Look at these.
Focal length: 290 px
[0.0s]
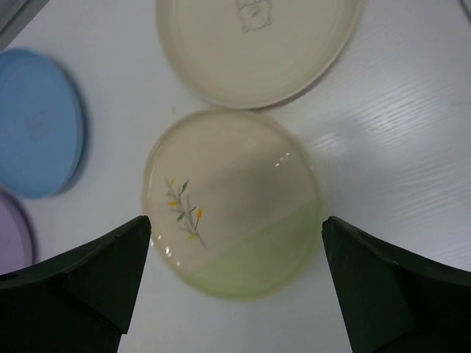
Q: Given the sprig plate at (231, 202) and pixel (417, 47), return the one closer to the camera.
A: Pixel (417, 47).
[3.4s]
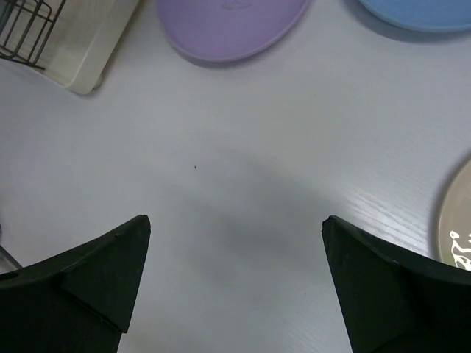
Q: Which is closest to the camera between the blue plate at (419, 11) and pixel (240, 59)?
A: The blue plate at (419, 11).
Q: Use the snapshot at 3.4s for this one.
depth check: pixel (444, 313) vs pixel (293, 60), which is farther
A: Pixel (293, 60).
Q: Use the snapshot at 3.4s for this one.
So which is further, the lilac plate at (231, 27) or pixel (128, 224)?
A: The lilac plate at (231, 27).
